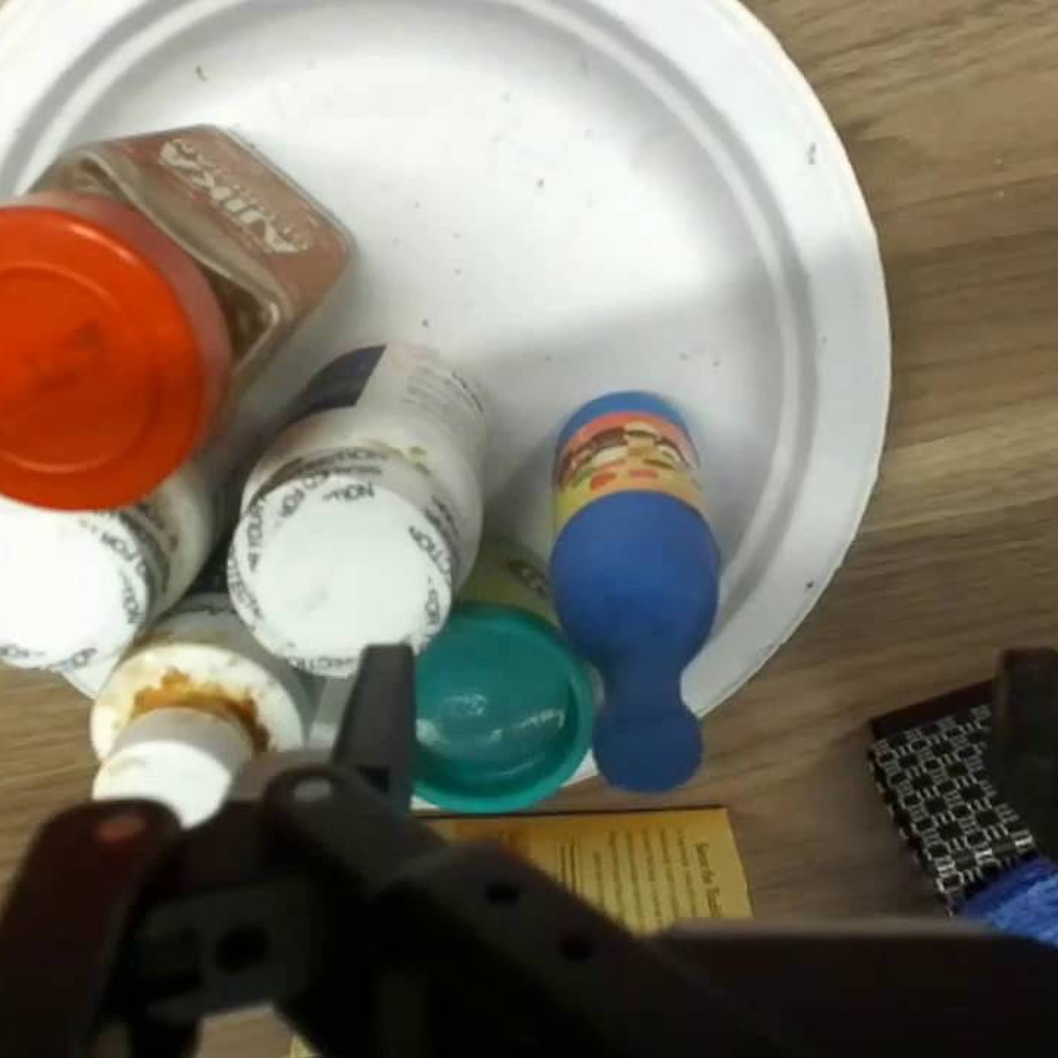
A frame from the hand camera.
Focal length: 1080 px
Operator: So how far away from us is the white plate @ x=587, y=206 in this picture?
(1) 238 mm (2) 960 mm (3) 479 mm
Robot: (1) 238 mm
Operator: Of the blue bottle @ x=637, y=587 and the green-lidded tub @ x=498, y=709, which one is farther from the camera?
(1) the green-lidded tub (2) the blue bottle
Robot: (1) the green-lidded tub
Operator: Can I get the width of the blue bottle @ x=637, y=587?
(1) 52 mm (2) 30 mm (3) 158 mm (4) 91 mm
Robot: (2) 30 mm
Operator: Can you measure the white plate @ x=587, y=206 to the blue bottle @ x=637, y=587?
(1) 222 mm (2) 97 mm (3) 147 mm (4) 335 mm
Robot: (2) 97 mm
